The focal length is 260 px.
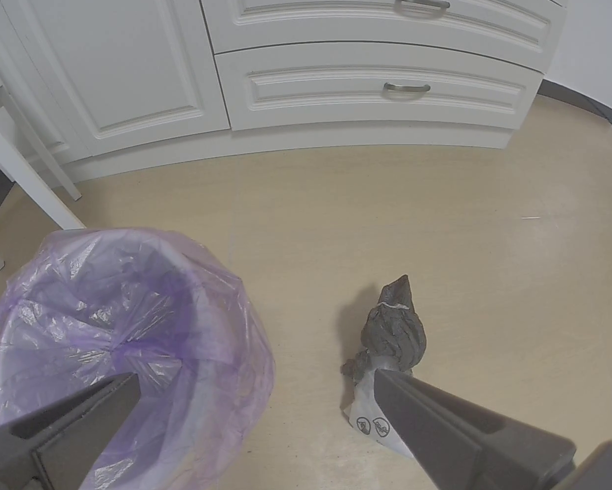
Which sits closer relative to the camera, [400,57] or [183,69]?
[183,69]

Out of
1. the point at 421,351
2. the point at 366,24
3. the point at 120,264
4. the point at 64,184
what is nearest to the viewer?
the point at 120,264

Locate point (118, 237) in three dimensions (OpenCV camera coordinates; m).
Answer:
(-0.169, -0.007, 0.194)

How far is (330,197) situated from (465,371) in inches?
16.01

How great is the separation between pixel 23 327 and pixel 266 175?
53.8 centimetres

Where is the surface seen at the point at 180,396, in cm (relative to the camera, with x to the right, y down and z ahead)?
(-7.4, 9.5, 13.0)

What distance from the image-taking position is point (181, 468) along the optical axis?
111 mm

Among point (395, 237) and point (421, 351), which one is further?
point (395, 237)

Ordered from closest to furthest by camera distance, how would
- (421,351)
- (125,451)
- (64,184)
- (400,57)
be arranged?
1. (125,451)
2. (421,351)
3. (400,57)
4. (64,184)

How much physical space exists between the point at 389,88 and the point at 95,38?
0.609 metres

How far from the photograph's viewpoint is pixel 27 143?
409 millimetres

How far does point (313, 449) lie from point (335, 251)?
322 mm

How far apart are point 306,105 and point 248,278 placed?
1.272ft

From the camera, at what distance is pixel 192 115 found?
505mm

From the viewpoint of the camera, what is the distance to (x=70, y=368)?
0.173 metres

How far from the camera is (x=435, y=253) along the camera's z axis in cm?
47.9

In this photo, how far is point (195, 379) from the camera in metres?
0.137

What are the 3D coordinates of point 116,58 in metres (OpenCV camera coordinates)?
(-0.356, -0.383, 0.349)

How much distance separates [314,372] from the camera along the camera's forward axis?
36.0 cm

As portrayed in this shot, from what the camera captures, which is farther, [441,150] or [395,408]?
[441,150]

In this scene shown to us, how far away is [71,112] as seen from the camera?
1.327 ft

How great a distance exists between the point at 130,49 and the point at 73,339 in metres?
0.521

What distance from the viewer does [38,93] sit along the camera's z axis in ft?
1.082
